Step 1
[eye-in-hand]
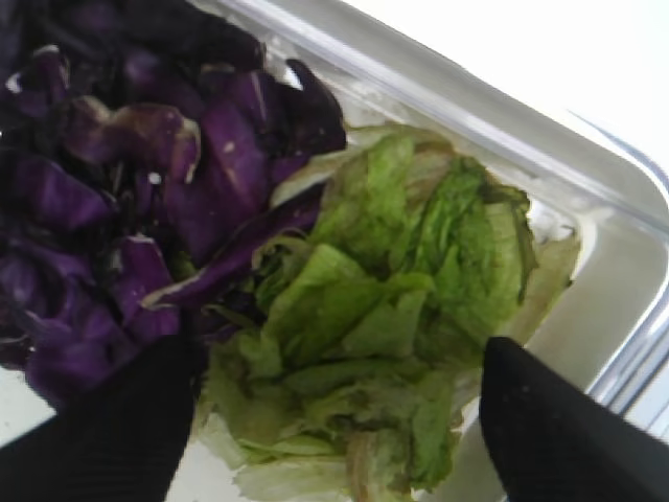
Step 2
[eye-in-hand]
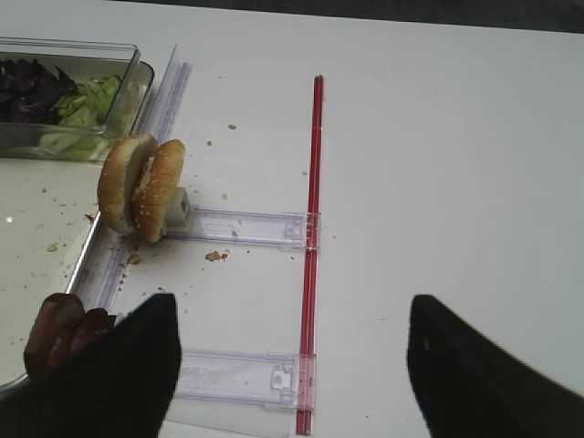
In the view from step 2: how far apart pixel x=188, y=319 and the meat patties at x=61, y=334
9.5 cm

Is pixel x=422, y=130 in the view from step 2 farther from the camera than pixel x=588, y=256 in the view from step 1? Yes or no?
yes

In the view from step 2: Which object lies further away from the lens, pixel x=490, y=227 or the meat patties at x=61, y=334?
pixel x=490, y=227

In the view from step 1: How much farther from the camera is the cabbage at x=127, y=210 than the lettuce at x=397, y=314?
2.9 cm

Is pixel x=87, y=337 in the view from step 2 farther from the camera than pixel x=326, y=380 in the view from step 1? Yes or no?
yes

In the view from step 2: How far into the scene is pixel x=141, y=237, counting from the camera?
39.8 cm

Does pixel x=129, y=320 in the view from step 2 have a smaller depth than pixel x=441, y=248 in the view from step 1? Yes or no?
yes

